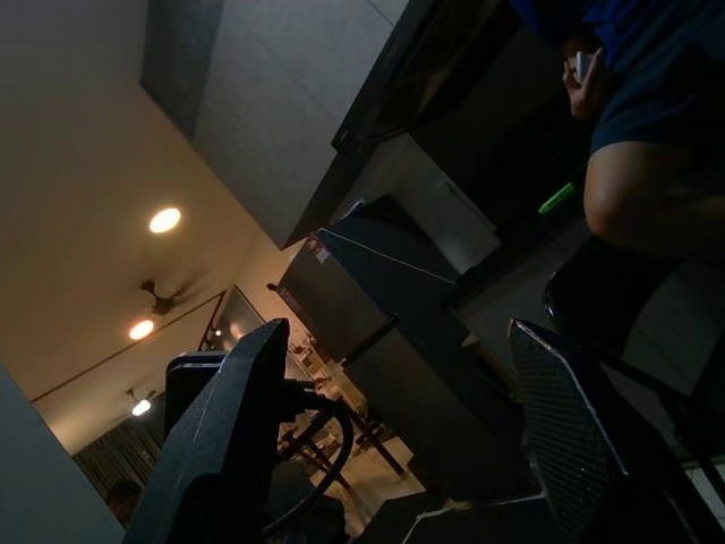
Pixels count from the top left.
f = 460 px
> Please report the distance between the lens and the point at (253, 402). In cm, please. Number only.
8.3
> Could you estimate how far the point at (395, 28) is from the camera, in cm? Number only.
117.7
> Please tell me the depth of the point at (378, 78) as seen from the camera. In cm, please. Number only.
128.0
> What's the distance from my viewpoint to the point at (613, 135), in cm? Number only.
81.4
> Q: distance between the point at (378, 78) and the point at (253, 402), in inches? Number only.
51.8
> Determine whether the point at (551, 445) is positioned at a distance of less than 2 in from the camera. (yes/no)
no
